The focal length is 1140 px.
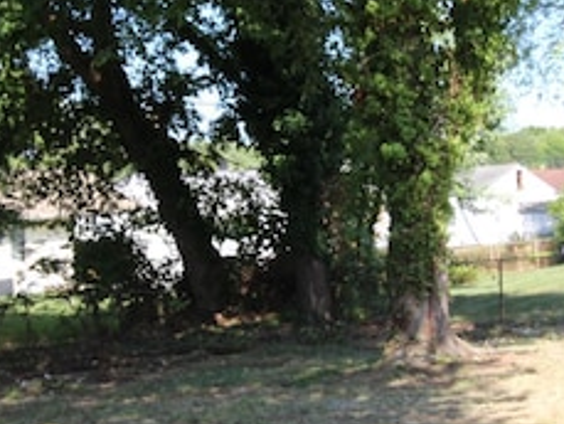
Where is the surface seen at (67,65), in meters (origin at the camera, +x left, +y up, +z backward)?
(3.28, 2.24, -17.44)

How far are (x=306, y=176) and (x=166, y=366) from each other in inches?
173

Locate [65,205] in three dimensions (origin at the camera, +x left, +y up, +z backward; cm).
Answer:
(366, 11, -1929)

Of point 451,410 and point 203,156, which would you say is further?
point 203,156

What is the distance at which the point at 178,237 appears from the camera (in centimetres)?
1882

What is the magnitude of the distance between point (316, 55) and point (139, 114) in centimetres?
416

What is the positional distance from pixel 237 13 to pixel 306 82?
150cm

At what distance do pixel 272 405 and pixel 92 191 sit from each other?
8901mm

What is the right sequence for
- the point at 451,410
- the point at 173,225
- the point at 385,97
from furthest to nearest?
the point at 173,225 → the point at 385,97 → the point at 451,410

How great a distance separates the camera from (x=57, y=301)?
19.1 metres

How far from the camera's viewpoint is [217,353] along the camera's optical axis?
52.9ft

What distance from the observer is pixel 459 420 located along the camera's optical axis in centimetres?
981

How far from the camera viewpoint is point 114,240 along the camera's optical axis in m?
19.1

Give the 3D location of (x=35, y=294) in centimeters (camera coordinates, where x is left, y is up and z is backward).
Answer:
(416, -139, -1933)

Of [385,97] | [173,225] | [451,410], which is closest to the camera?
[451,410]

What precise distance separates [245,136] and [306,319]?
3.12 m

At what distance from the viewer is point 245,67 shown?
59.6ft

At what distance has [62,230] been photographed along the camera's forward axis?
1952 cm

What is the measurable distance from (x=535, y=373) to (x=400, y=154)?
110 inches

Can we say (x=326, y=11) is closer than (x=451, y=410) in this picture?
No

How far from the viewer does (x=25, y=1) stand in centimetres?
1508

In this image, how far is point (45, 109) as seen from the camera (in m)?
17.9

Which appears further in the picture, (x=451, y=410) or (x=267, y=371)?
(x=267, y=371)
